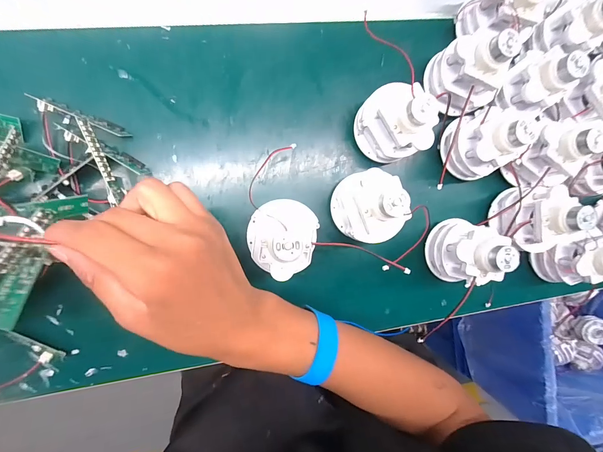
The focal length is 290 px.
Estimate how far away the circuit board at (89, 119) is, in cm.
27.0
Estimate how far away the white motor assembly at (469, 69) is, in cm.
28.7
